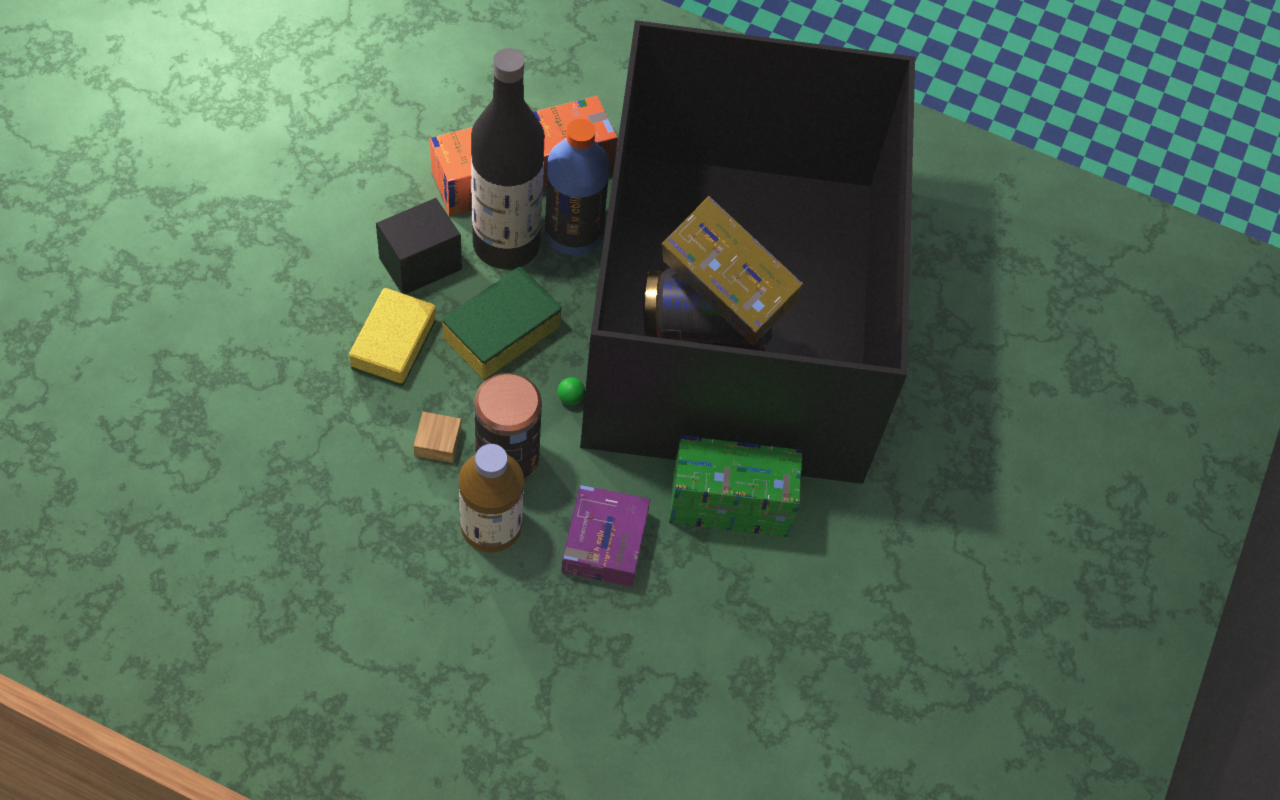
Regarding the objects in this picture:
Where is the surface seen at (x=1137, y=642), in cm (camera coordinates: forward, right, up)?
(171.7, 50.3, -24.5)

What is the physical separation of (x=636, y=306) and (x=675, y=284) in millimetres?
144

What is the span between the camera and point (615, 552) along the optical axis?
5.538 ft

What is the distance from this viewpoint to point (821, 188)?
1.979 metres

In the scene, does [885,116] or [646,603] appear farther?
[885,116]

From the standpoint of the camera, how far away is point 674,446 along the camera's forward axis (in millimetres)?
1759

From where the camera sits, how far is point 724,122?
1916mm

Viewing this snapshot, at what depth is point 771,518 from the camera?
1.714 m

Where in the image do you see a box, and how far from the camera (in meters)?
[736, 486], 1.686 meters

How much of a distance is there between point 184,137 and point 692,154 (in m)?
0.584

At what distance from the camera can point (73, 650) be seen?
64.10 inches

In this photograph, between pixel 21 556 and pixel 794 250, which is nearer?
pixel 21 556

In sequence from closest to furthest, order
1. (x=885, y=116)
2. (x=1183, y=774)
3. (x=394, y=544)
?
(x=1183, y=774)
(x=394, y=544)
(x=885, y=116)

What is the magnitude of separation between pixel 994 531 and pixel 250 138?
3.106 feet

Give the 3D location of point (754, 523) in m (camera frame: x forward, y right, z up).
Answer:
(1.727, 0.116, -0.126)

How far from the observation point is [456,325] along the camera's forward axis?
1804 mm

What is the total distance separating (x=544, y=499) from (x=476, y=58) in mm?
600

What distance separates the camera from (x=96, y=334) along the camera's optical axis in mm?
1808
